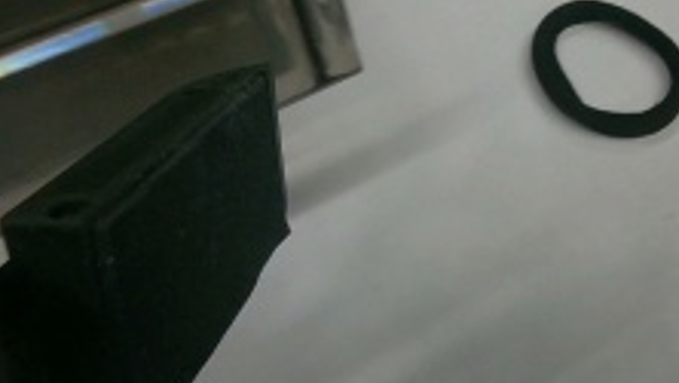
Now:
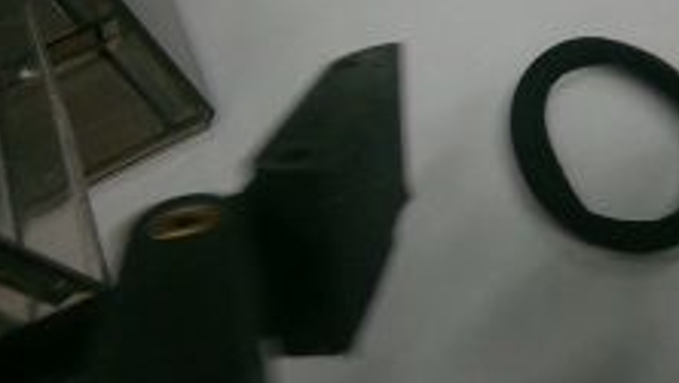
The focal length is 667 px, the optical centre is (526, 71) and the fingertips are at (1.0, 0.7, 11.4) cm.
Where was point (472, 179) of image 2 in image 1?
[503, 94]
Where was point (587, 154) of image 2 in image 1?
[586, 78]
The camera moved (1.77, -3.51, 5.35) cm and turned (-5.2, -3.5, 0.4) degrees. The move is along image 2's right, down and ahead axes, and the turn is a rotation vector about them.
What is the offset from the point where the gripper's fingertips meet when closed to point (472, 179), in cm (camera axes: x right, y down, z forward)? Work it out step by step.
In image 1: (503, 94)
Lens distortion: small
Without the rotation = (503, 94) rotated by (5.2, 3.5, -0.4) degrees = (544, 33)
Parallax in y = 33 - 179 = -146 px
Pixels from centre = 33 - 71 = -38 px
Depth = (focal length × move down - pixels from centre × move ahead) / parallax = (667 × (-3.51) - (-38) × 5.35) / (-146) = (-2341.17 - (-203.3)) / (-146) = -2137.87 / (-146) = 14.6 cm
Right of the camera = (x - centre x) × depth / focal length = (472 - 526) × 14.6 / 667 = -1.2 cm
Down from the camera = (y - centre y) × depth / focal length = (179 - 71) × 14.6 / 667 = 2.4 cm
From the fingertips = (right, down, depth) - fingertips = (-1.2, 2.4, 14.6) - (1.0, 0.7, 11.4) = (-2.2, 1.7, 3.2) cm
Between the fingers? no
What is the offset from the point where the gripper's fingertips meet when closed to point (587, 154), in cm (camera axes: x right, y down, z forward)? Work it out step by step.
In image 1: (586, 78)
Lens distortion: small
Without the rotation = (586, 78) rotated by (5.2, 3.5, -0.4) degrees = (627, 17)
Parallax in y = 17 - 154 = -137 px
Pixels from centre = 17 - 71 = -54 px
Depth = (focal length × move down - pixels from centre × move ahead) / parallax = (667 × (-3.51) - (-54) × 5.35) / (-137) = (-2341.17 - (-288.9)) / (-137) = -2052.27 / (-137) = 15.0 cm
Right of the camera = (x - centre x) × depth / focal length = (587 - 526) × 15.0 / 667 = 1.4 cm
Down from the camera = (y - centre y) × depth / focal length = (154 - 71) × 15.0 / 667 = 1.9 cm
From the fingertips = (right, down, depth) - fingertips = (1.4, 1.9, 15.0) - (1.0, 0.7, 11.4) = (0.4, 1.2, 3.6) cm
Between the fingers? no
